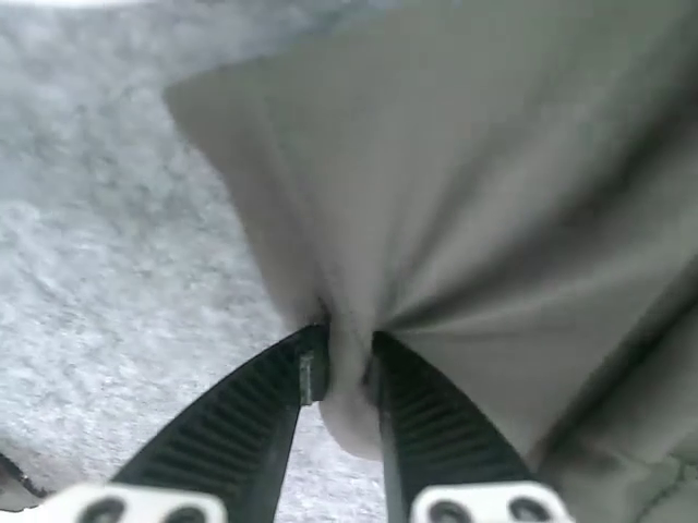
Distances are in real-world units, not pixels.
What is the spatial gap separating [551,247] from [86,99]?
0.092 metres

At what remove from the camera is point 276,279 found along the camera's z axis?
112 millimetres

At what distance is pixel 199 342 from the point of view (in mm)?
133

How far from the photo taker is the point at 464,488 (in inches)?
3.08

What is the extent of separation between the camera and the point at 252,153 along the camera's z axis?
9.1cm

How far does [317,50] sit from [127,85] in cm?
3.6

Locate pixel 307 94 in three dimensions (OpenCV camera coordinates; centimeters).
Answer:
(-0.9, -2.8, 8.2)

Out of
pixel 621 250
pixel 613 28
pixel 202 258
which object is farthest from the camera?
pixel 202 258

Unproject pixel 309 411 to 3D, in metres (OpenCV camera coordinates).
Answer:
(-0.014, 0.042, 0.140)

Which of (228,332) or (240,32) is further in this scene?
(228,332)

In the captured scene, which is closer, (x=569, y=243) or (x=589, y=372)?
(x=569, y=243)

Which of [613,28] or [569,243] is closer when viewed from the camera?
[613,28]

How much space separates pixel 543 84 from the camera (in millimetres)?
79

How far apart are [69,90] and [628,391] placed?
0.135 metres

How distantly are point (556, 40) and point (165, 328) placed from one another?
0.366ft

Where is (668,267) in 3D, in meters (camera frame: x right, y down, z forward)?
(0.059, 0.001, 0.095)

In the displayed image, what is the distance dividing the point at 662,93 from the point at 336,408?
0.342ft

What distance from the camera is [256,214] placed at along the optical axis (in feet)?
0.331

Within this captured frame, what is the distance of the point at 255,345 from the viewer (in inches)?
5.12

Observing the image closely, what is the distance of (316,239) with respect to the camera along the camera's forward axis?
102mm

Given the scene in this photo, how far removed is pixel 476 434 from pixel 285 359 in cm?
4.5

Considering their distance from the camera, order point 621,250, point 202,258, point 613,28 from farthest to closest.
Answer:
point 202,258 > point 621,250 > point 613,28

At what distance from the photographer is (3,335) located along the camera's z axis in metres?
0.143
